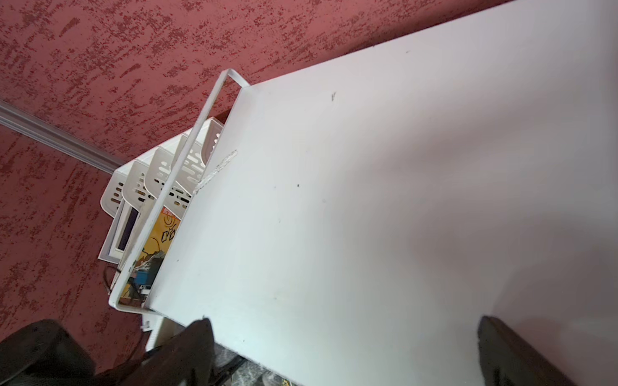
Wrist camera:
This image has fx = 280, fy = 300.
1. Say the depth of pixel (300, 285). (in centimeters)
Along the camera's viewing axis, pixel (300, 285) is 16.7 cm out.
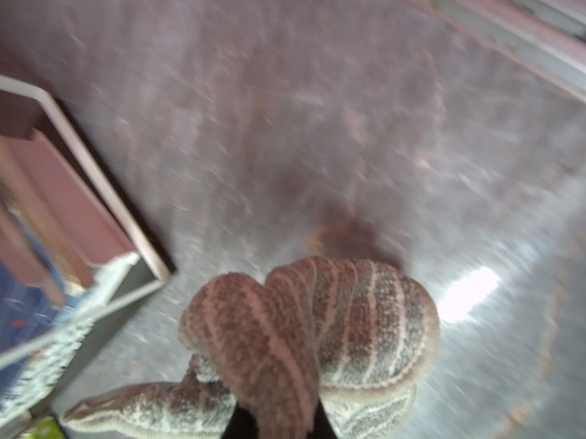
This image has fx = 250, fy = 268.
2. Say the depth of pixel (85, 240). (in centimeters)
Along the camera's viewing axis, pixel (85, 240) is 17.5 cm out.
